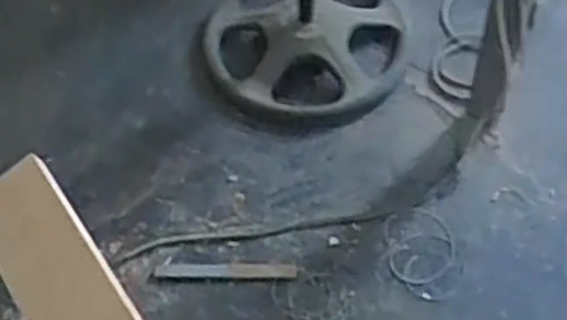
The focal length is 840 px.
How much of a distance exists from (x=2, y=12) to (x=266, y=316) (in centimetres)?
101.8

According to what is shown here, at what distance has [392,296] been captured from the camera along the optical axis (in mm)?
1548

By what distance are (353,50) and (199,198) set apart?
1.509 ft

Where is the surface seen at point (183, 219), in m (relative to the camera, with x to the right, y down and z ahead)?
(-0.198, 0.118, 1.676)

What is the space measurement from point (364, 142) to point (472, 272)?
34.5 centimetres

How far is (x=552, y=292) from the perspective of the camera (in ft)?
5.038

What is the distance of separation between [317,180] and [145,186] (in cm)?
34.9

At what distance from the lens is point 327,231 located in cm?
163.1

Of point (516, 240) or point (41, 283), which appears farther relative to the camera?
point (516, 240)

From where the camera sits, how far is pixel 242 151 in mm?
1764

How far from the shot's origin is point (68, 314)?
2.076ft

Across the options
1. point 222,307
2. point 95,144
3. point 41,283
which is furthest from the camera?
point 95,144

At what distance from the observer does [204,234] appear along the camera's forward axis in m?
1.652

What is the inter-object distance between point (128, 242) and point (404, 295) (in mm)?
540

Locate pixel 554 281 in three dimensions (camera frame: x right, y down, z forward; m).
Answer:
(0.498, 0.223, 1.543)

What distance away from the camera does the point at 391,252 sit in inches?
63.17

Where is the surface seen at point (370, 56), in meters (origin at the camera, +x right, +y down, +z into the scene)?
(0.189, -0.225, 1.836)

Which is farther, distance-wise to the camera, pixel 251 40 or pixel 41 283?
pixel 251 40

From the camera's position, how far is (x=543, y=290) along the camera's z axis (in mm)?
1541

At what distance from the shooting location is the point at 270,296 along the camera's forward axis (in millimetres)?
1562

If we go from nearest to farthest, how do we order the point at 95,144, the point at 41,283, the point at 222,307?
1. the point at 41,283
2. the point at 222,307
3. the point at 95,144

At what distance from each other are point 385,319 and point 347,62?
57.7cm

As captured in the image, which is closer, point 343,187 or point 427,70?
point 343,187
